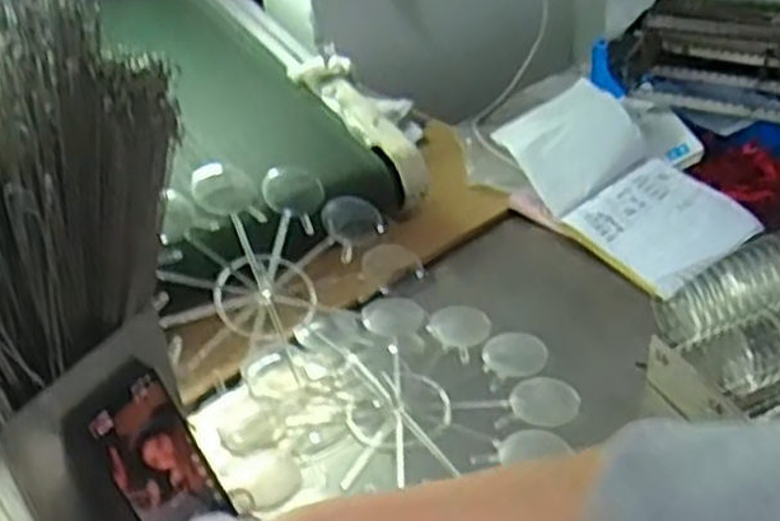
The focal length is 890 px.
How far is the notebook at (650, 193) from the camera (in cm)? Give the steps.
Edge pixels: (532, 109), (712, 264)
Physical size ≈ 28.4 cm
Size in pixels = sqrt((712 - 532)^2 + (264 - 109)^2) = 238 px
Depth = focal length * physical size / size in pixels = 890 * 28.4 / 238 = 106.2 cm
